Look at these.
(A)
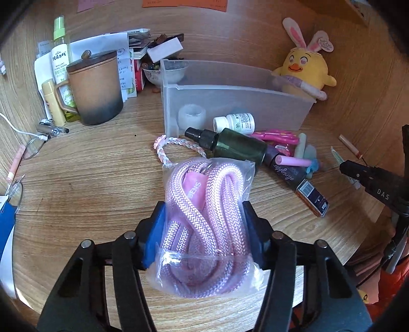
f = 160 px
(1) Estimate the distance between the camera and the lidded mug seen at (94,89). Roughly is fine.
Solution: Roughly 17 cm from the viewpoint.
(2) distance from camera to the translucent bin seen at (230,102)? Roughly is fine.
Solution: Close to 19 cm.
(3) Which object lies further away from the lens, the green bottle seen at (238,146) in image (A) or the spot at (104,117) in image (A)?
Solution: I'd go with the spot at (104,117) in image (A).
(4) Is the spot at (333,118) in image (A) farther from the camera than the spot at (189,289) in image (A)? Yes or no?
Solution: Yes
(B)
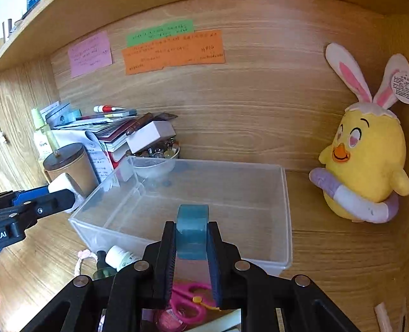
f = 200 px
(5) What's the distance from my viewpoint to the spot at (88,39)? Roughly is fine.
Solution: It's roughly 33 cm from the lens.
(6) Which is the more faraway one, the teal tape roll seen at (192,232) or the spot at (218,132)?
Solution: My answer is the spot at (218,132).
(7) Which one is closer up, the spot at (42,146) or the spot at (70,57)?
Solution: The spot at (42,146) is closer to the camera.
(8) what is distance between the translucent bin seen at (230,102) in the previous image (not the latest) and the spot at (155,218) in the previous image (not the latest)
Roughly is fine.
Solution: Somewhere around 16 cm.
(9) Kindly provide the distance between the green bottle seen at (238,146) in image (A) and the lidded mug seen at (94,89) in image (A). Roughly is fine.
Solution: Straight line: 22 cm.
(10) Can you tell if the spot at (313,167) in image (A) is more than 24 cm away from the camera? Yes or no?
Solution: No
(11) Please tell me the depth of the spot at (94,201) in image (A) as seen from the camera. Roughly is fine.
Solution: I'd estimate 13 cm.
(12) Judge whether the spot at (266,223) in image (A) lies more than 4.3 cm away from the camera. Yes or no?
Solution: Yes
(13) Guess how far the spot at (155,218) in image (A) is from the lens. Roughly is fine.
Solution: 9 cm from the camera.
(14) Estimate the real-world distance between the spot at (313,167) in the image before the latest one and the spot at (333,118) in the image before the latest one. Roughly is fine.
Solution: 34 cm
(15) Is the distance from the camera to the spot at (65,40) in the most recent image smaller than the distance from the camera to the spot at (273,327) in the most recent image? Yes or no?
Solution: No
